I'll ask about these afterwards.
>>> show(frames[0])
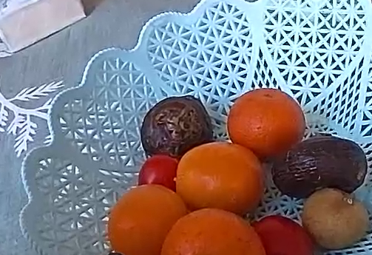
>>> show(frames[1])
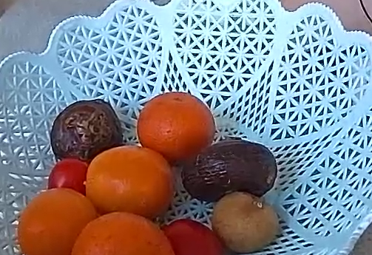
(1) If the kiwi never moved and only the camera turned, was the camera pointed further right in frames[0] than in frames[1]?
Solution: no
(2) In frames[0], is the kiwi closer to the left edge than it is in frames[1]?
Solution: no
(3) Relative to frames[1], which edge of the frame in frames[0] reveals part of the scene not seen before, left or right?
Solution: left
